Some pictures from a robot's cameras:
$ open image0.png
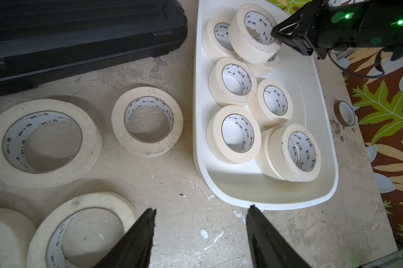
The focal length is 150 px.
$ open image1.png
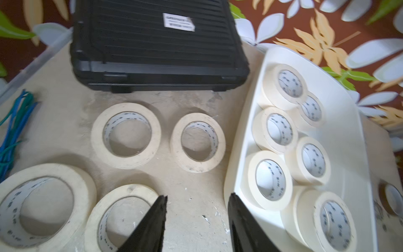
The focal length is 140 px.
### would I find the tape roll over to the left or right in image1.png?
left

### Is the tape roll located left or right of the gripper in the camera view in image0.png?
left

